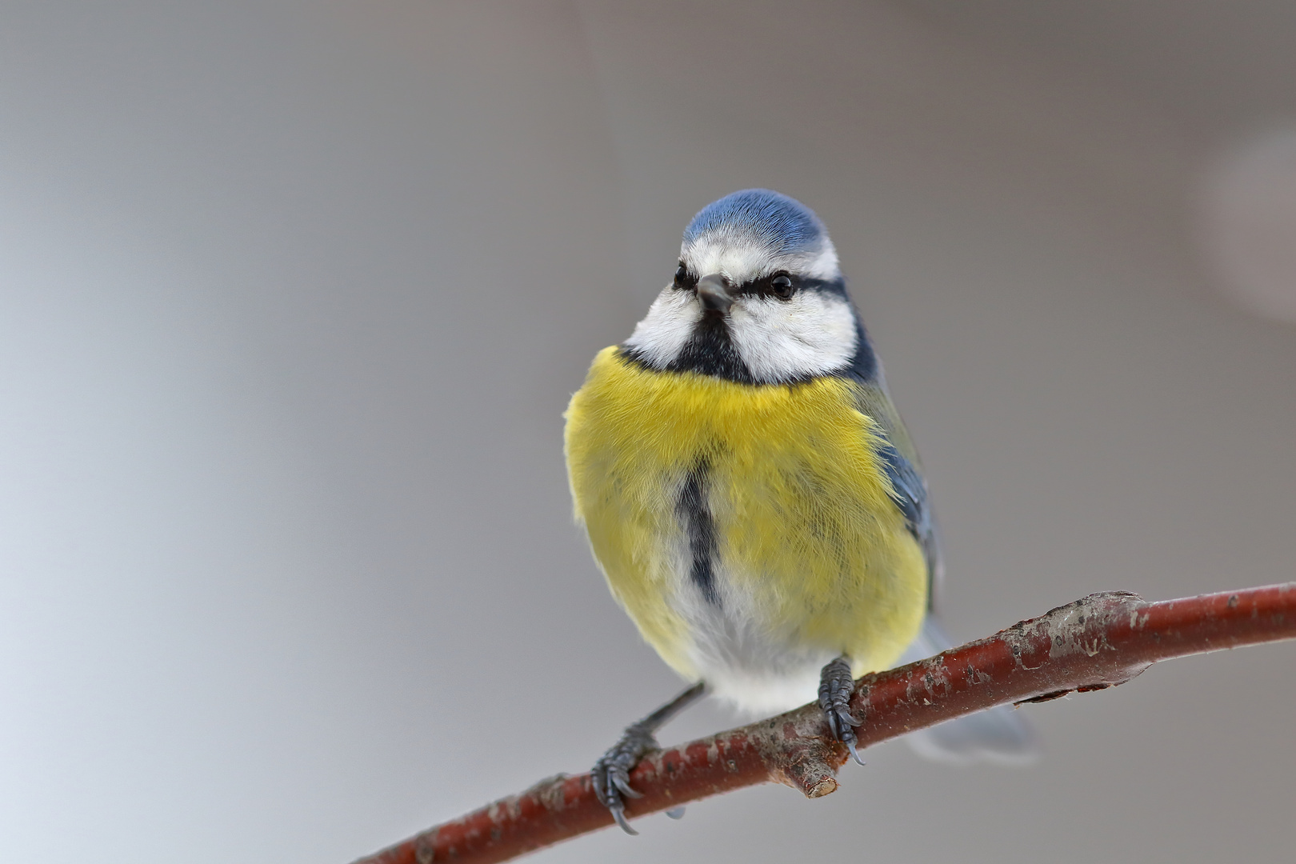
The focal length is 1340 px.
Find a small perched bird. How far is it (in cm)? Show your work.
Pixel: (762, 490)
Edges: (706, 210), (856, 754)
Size in the image = √((856 - 706)² + (754 - 210)²) = 564 px
Actual size ≈ 7.7 cm
Depth = focal length × actual size / size in the image = 1340 × 7.7 / 564 = 18.3 cm
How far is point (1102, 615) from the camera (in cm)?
14.4
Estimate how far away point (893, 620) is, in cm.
18.5
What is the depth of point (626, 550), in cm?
18.4
